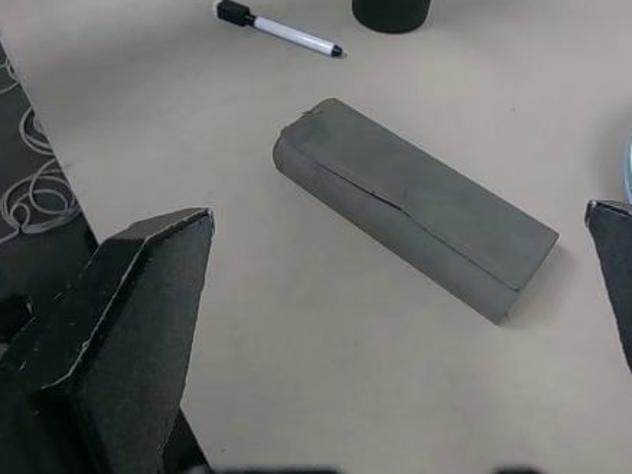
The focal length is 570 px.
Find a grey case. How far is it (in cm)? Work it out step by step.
Location: (439, 221)
Edge pixels: (295, 124), (528, 279)
Apparent span = √((528 - 295)² + (279 - 124)²) = 280 px
Actual span ≈ 14.3 cm
Distance = focal length × actual span / apparent span = 570 × 14.3 / 280 = 29.1 cm
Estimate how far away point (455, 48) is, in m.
0.390
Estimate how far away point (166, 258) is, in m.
0.082
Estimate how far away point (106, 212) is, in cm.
30.1
